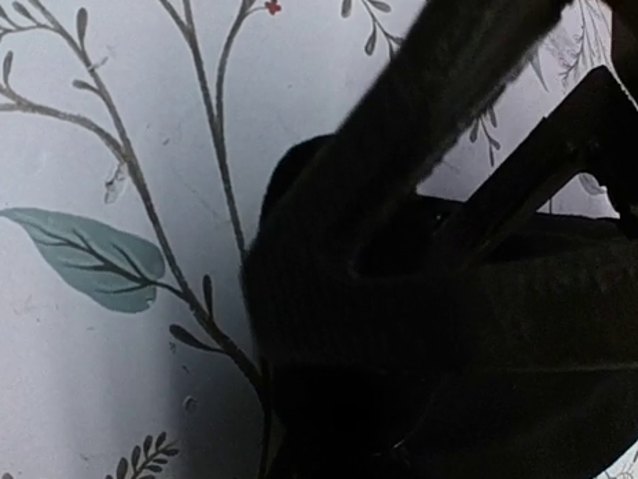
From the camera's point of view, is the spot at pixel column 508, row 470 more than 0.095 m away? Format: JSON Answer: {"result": true}
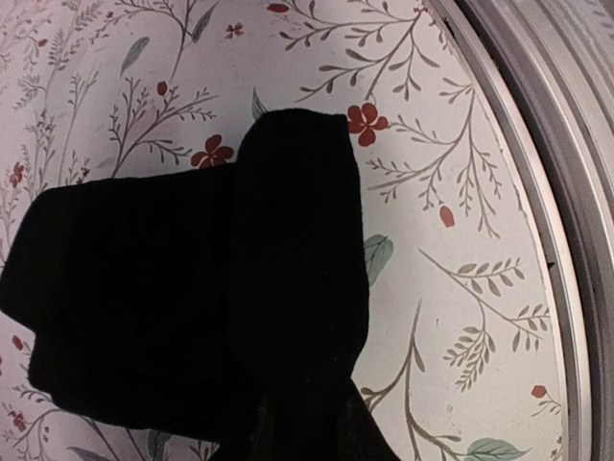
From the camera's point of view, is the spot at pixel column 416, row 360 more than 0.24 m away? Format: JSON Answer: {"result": false}
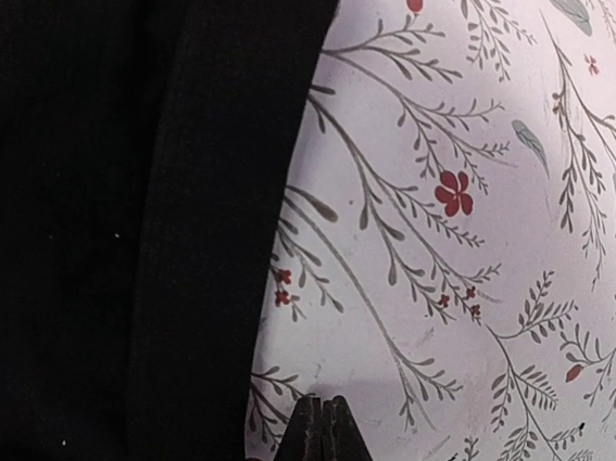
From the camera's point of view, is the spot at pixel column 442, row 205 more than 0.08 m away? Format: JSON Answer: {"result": true}
